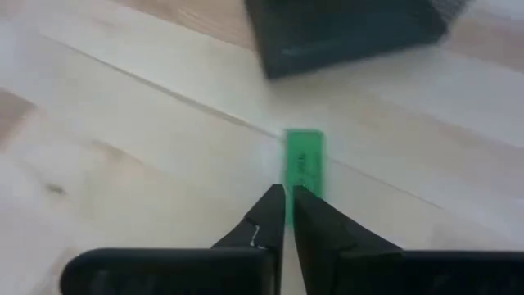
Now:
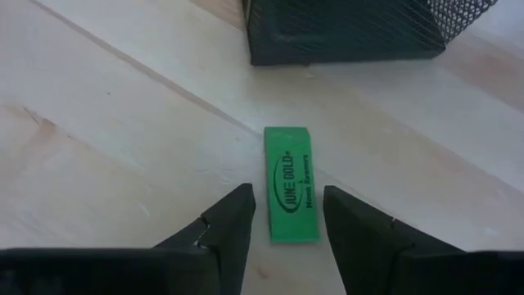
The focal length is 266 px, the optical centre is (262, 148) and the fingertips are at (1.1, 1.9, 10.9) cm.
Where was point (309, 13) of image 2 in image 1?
[310, 27]
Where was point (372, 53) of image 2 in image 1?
[373, 50]
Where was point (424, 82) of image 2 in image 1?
[430, 65]
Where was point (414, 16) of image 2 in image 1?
[412, 6]
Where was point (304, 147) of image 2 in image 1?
[314, 146]
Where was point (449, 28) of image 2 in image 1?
[447, 11]
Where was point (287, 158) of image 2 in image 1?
[301, 156]
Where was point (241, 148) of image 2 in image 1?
[266, 152]
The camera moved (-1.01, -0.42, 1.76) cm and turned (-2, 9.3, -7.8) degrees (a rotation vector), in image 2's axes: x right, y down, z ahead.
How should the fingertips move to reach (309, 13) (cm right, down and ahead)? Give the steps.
In image 1: (310, 27)
Lens distortion: small
Without the rotation = (310, 27) rotated by (2, -9.3, 7.8) degrees = (283, 23)
Disparity in x = 283 - 309 = -26 px
Pixels from centre = 283 - 262 = 21 px
Depth = (focal length × move right - pixels from centre × move ahead) / disparity = (266 × (-1.01) - 21 × 1.76) / (-26) = (-268.66 - 36.96) / (-26) = -305.62 / (-26) = 11.8 cm
Right of the camera = (x - centre x) × depth / focal length = (309 - 262) × 11.8 / 266 = 2.1 cm
Down from the camera = (y - centre y) × depth / focal length = (13 - 148) × 11.8 / 266 = -6.0 cm
From the fingertips = (right, down, depth) - fingertips = (2.1, -6.0, 11.8) - (1.1, 1.9, 10.9) = (1.0, -7.9, 0.9) cm
Is that point where the fingertips would close? no
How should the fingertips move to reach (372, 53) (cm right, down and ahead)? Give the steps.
In image 1: (373, 50)
Lens distortion: small
Without the rotation = (373, 50) rotated by (2, -9.3, 7.8) degrees = (338, 58)
Disparity in x = 338 - 372 = -34 px
Pixels from centre = 338 - 262 = 76 px
Depth = (focal length × move right - pixels from centre × move ahead) / disparity = (266 × (-1.01) - 76 × 1.76) / (-34) = (-268.66 - 133.76) / (-34) = -402.42 / (-34) = 11.8 cm
Right of the camera = (x - centre x) × depth / focal length = (372 - 262) × 11.8 / 266 = 4.9 cm
Down from the camera = (y - centre y) × depth / focal length = (53 - 148) × 11.8 / 266 = -4.2 cm
From the fingertips = (right, down, depth) - fingertips = (4.9, -4.2, 11.8) - (1.1, 1.9, 10.9) = (3.8, -6.1, 0.9) cm
Is that point where the fingertips would close? no
